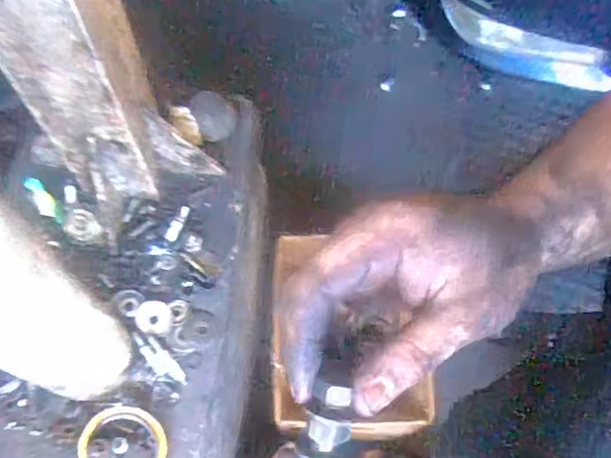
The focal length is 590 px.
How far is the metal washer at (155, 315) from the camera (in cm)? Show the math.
Endpoints: (133, 317), (173, 317)
True span ~ 5.0 cm
Span in the image = 173 - 133 = 40 px
Distance from the camera = focal length * true span / span in the image = 590 * 5.0 / 40 = 73.8 cm
